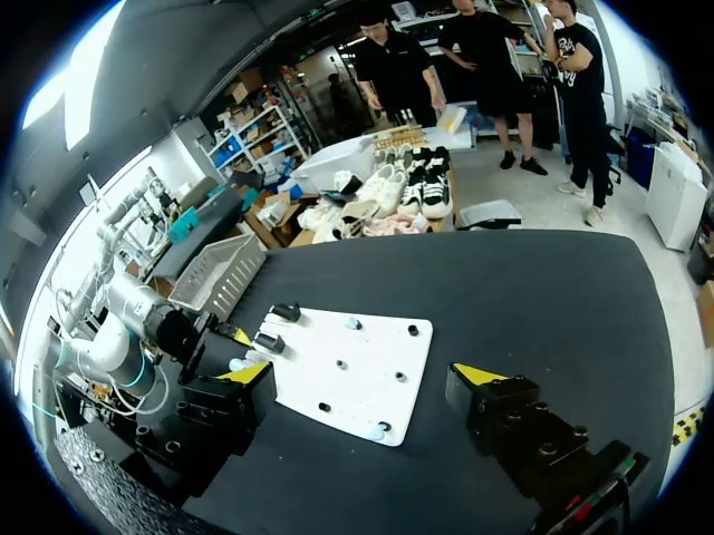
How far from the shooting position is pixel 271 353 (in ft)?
1.152

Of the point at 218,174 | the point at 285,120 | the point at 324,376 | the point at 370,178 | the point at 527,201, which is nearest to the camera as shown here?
the point at 324,376

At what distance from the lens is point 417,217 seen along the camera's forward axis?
0.711m

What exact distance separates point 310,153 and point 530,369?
379.1 cm

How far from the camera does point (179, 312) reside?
10.78 inches

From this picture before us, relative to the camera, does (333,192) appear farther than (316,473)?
Yes

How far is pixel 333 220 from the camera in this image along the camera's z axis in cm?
101.4

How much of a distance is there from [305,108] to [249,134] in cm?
102.7

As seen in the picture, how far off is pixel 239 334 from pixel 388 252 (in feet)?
0.945

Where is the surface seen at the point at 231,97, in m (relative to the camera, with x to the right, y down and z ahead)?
(-2.284, -3.198, 2.705)

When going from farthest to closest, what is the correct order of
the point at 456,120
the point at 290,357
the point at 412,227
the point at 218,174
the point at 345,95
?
the point at 218,174, the point at 345,95, the point at 456,120, the point at 412,227, the point at 290,357

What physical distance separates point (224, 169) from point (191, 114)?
157.8cm

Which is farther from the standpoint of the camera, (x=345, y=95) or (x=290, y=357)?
(x=345, y=95)

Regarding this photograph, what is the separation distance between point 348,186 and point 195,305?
77.9 cm

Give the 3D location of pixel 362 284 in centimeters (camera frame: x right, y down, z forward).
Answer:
(0.0, 0.8, 38.6)

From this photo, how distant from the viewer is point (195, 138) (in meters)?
3.273

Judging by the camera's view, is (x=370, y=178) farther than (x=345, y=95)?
No

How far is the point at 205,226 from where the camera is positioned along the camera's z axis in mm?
1403

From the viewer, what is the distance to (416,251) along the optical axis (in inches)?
15.28

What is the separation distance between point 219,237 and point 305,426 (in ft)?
4.663

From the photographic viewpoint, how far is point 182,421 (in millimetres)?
49

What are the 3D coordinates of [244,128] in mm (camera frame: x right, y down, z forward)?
(-1927, -2492, 2935)

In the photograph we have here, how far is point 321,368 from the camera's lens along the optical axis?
30.0 centimetres
